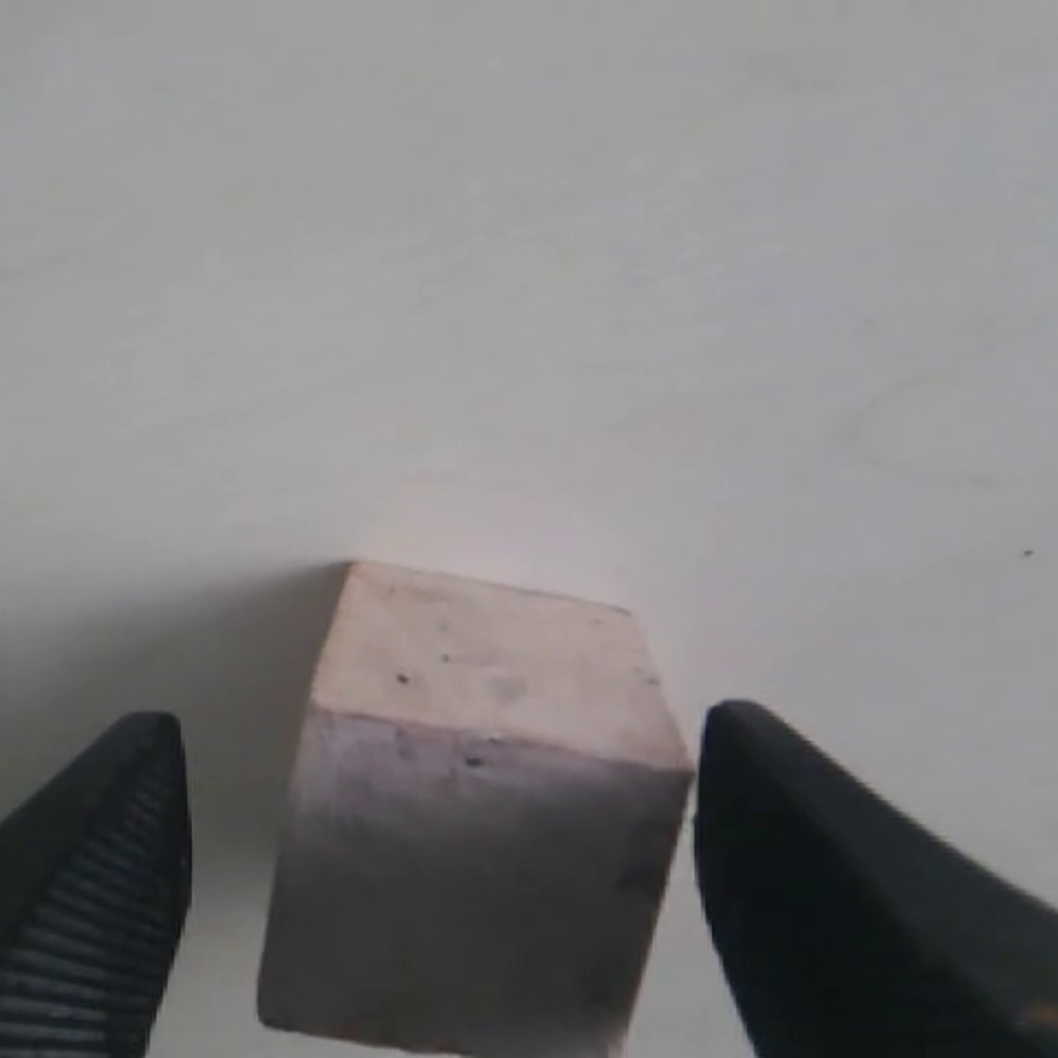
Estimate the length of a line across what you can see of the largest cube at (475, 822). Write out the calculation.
True span ≈ 3.7 cm
Endpoints: (291, 789), (668, 858)
Span in the image = √((668 - 291)² + (858 - 789)²) = 383 px
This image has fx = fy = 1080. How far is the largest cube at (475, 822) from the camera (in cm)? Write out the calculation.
Depth = focal length · true span / span in the image = 1080 · 3.7 / 383 = 10.4 cm
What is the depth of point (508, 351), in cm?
13.8
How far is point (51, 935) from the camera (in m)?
0.082
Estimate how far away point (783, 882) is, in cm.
9.5
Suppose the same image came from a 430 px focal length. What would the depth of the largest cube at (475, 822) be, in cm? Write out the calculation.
Depth = focal length · true span / span in the image = 430 · 3.7 / 383 = 4.2 cm
